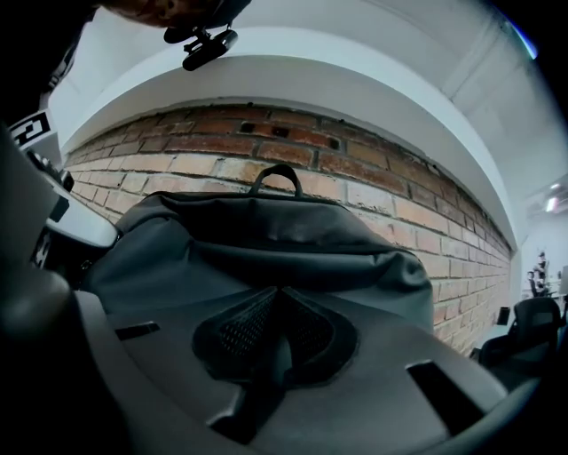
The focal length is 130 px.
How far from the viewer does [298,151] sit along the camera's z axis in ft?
0.810

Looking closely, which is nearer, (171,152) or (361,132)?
(171,152)

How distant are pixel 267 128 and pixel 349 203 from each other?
23.5 centimetres

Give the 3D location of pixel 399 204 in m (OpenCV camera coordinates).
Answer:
(0.256, -0.043, 0.233)

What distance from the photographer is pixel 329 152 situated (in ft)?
0.822

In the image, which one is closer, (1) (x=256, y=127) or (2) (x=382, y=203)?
(2) (x=382, y=203)

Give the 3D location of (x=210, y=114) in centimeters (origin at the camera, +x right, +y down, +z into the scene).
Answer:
(-18.6, -29.2, 27.1)

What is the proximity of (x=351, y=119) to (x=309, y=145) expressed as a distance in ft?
0.532

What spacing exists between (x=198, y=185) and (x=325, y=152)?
0.258 meters

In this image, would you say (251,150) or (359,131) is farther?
(359,131)

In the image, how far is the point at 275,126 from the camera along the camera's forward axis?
0.856ft

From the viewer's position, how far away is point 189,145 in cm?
24.6

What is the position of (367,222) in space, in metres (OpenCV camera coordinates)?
(0.158, -0.004, 0.220)

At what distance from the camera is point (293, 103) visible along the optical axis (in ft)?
0.864

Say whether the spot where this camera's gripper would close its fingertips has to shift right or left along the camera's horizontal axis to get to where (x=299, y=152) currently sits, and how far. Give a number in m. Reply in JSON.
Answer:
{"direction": "right", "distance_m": 0.043}

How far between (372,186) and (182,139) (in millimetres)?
444

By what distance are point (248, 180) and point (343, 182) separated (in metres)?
0.177

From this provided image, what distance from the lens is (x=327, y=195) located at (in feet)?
0.748

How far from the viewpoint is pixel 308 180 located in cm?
23.3

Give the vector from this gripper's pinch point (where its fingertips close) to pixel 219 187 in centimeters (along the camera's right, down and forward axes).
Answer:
(-10.3, -12.0, 11.7)

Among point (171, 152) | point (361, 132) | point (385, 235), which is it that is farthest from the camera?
point (361, 132)

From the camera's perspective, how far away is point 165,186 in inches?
8.70

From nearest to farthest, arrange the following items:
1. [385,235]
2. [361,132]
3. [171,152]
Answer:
[385,235] < [171,152] < [361,132]

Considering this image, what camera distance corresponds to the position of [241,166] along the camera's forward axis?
0.235 meters

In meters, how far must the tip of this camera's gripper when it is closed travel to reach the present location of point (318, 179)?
0.200

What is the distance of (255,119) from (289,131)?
9.2 cm
